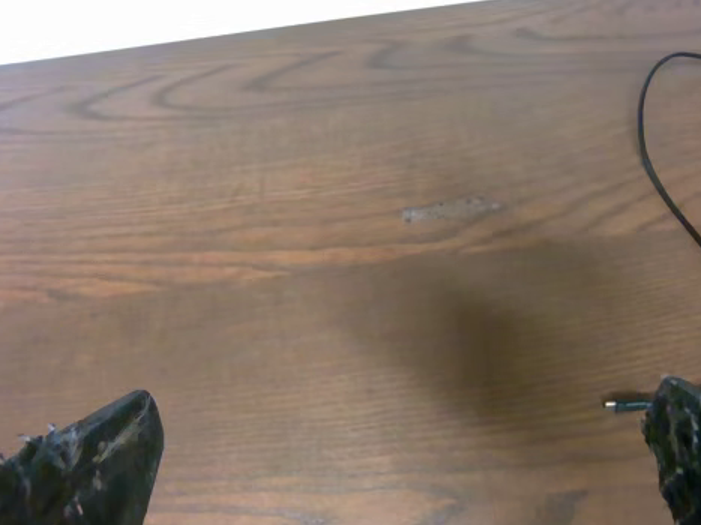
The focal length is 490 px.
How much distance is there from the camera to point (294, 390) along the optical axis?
35.2 cm

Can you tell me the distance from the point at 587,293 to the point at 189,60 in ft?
1.64

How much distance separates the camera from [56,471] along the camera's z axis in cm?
7.1

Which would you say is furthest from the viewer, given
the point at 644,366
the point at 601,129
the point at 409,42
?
the point at 409,42

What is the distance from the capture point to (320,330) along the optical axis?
0.37 metres

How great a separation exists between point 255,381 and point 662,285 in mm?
311

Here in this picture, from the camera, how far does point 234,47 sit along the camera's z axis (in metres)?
0.58

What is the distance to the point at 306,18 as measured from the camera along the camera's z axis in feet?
1.93

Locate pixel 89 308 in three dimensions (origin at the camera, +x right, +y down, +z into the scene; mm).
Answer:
(-213, 37, 417)

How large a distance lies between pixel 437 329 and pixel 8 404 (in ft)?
1.06

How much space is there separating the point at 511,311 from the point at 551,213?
9.9 cm

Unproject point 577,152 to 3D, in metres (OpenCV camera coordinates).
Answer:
(0.207, -0.100, 0.426)

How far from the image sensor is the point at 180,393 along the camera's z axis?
1.197 ft

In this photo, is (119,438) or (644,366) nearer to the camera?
(119,438)

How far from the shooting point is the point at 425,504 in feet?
0.98

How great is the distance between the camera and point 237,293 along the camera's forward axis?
402 mm

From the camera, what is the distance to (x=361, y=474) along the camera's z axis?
316 mm

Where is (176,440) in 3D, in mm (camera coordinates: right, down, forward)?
(-119, 123, 347)

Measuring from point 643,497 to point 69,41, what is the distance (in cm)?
73.3

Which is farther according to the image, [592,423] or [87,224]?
[87,224]

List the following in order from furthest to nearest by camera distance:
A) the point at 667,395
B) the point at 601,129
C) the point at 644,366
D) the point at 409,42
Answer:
the point at 409,42 > the point at 601,129 > the point at 644,366 > the point at 667,395

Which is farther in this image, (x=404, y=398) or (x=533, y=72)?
(x=533, y=72)
